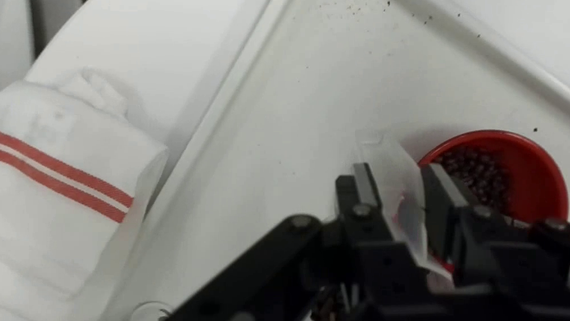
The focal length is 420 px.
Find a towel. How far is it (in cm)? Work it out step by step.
Pixel: (65, 169)
Edge pixels: (8, 308), (100, 78)
Span in the image = sqrt((100 - 8)^2 + (308 - 78)^2) = 248 px
Physical span: about 20.6 cm
Depth = focal length * physical span / span in the image = 420 * 20.6 / 248 = 34.9 cm
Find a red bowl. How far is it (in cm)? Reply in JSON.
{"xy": [538, 191], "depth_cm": 39.5}
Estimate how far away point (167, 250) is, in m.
0.41
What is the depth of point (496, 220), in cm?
12.6
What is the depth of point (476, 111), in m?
0.41
